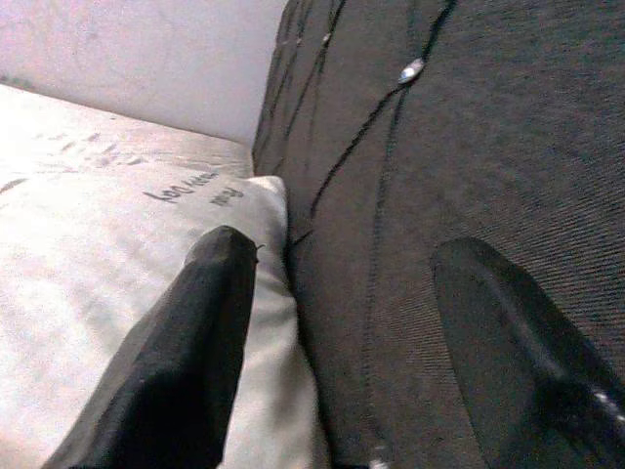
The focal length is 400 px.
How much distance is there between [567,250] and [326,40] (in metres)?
0.462

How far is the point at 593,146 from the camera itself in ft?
0.395

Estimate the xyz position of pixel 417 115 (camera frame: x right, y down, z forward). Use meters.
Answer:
(0.062, -0.068, 0.233)

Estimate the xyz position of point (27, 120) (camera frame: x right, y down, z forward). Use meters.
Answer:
(-0.706, -0.277, 0.996)

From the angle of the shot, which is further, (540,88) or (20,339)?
(20,339)

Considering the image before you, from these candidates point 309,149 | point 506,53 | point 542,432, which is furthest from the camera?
point 309,149

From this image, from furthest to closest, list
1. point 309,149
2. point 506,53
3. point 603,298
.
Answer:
point 309,149 > point 506,53 > point 603,298

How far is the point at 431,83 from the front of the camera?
0.743 ft

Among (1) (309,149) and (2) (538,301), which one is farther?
(1) (309,149)

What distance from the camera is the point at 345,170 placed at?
1.095ft

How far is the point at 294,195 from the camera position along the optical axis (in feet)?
1.680

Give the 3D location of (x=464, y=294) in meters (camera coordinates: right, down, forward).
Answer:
(0.033, 0.014, 0.085)

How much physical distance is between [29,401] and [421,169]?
215mm

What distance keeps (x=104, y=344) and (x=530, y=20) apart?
24.5 centimetres

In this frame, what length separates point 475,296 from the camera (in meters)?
0.080

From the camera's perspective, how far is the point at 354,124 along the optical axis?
336 mm

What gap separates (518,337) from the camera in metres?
0.065

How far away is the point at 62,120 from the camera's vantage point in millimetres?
1071

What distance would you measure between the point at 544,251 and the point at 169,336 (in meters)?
0.120

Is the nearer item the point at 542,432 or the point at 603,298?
the point at 542,432

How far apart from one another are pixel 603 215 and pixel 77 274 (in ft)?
0.873

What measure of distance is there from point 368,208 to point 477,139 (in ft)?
0.348

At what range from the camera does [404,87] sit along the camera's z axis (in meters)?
0.257
